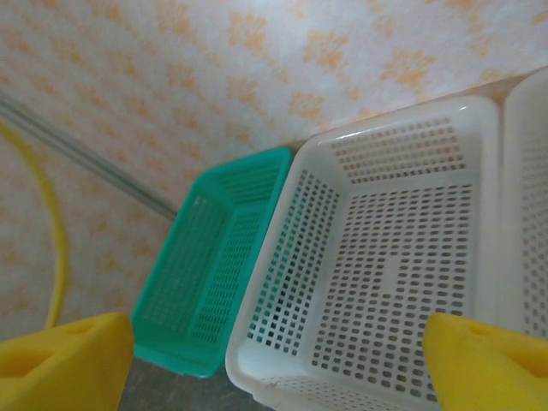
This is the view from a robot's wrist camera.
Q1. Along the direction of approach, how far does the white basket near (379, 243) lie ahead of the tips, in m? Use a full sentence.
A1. Along the tool axis, the white basket near (379, 243) sits beyond the tool tip by 0.313 m.

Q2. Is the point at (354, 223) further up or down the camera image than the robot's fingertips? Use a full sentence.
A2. The point at (354, 223) is further up in the camera image.

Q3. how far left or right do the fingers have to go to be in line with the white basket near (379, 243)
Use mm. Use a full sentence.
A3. Lining my fingers up with the white basket near (379, 243) takes a sideways move of 137 mm to the right.

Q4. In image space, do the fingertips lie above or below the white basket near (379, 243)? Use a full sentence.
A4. In the shot, the fingertips are below the white basket near (379, 243).

